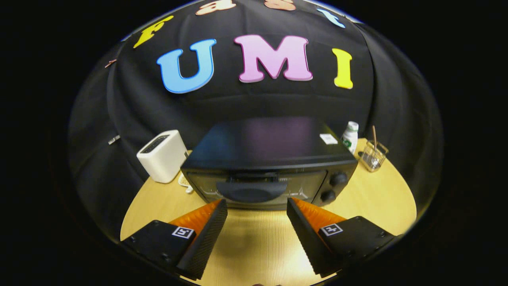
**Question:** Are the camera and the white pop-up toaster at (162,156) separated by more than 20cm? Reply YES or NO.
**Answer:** YES.

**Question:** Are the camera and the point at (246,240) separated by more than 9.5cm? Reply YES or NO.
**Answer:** YES.

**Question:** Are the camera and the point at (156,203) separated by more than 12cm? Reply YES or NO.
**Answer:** YES.

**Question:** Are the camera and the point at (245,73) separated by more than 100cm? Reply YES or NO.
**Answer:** NO.

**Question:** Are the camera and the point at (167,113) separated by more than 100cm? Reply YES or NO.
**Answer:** NO.

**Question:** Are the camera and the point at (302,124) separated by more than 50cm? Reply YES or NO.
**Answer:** NO.

